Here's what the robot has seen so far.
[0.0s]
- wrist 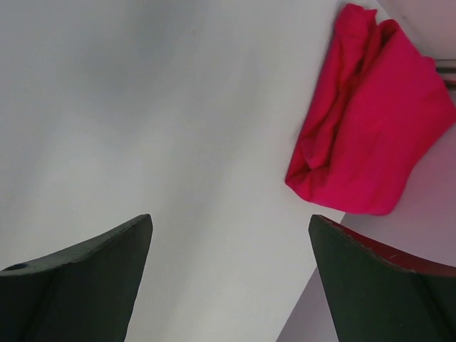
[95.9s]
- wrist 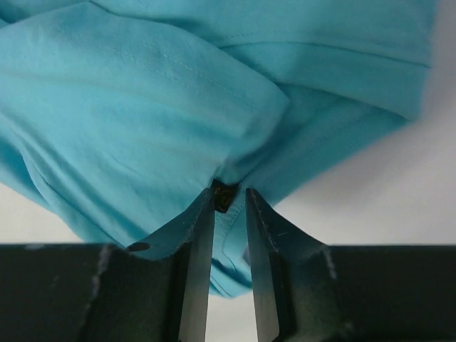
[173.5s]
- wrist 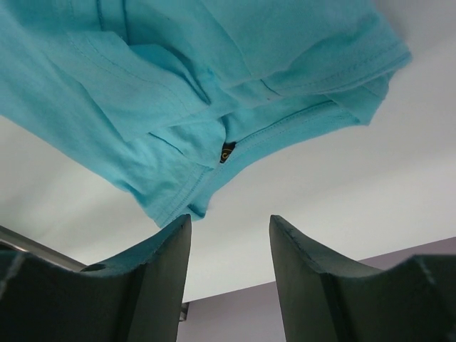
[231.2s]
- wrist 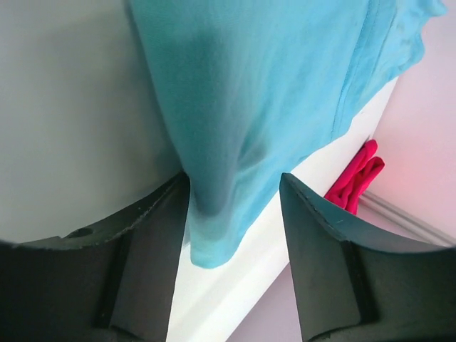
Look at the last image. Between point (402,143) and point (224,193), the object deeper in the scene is point (402,143).
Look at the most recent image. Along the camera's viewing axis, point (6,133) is 3.1 inches out.
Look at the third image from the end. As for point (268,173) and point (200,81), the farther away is point (268,173).
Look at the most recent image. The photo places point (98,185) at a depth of 4.4 inches.
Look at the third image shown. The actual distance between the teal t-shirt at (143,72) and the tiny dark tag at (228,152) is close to 3.3 inches.
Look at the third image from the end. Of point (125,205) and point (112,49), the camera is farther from point (125,205).
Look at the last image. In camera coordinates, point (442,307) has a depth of 1.6 inches.
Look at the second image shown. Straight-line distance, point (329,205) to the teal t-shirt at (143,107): 4.3 inches.
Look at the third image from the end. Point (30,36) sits 4.9 inches from the camera.
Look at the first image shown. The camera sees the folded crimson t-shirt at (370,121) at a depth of 12.0 inches.
